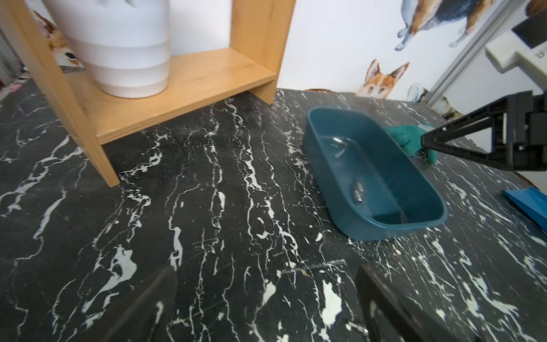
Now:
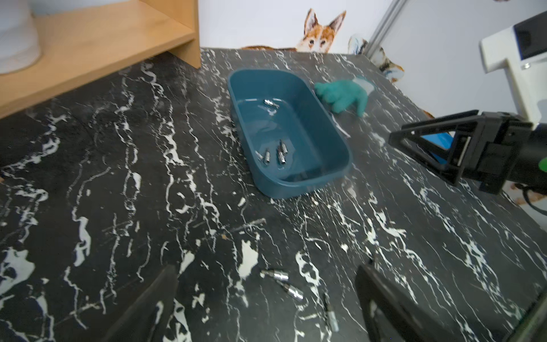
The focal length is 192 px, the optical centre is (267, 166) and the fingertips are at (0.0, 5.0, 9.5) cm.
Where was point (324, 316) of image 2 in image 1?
out of view
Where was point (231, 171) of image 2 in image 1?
[306, 203]
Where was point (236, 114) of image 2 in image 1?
[318, 147]
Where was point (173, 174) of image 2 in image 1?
[252, 198]
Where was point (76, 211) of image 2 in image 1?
[171, 220]
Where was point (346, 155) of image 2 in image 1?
[438, 202]
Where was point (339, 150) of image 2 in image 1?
[425, 196]
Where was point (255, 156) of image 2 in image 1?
[342, 188]
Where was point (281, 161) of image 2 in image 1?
[357, 200]
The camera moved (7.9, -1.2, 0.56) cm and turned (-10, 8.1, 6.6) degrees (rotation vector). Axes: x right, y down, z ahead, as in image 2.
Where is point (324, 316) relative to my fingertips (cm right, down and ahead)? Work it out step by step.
Match in image 1: out of view, so can't triangulate
Estimated depth ≈ 23.2 cm
Right of the camera ≈ 6.9 cm
Down from the camera ≈ 17.0 cm
Offset = (right, down, depth) - fingertips = (6.9, 17.0, 23.2) - (0.0, 5.0, 9.5) = (6.9, 12.0, 13.7) cm
Between the fingers? no
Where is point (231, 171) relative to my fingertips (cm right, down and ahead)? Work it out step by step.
Match in image 1: (306, 203)
Lens distortion: small
Without the rotation = (306, 203) rotated by (10, -8.1, -6.6) degrees = (280, 166)
Shift in x = 280 - 231 = 49 px
Pixels from centre = 280 - 267 = 13 px
Depth = (focal length * move right - pixels from centre * move ahead) / shift = (192 * 7.9 - 13 * 0.56) / 49 = (1516.8 - 7.28) / 49 = 1509.52 / 49 = 30.8 cm
Right of the camera = (x - centre x) * depth / focal length = (231 - 267) * 30.8 / 192 = -5.8 cm
Down from the camera = (y - centre y) * depth / focal length = (171 - 166) * 30.8 / 192 = 0.8 cm
Offset = (right, down, depth) - fingertips = (-5.8, 0.8, 30.8) - (0.0, 5.0, 9.5) = (-5.8, -4.2, 21.3) cm
Between the fingers? no
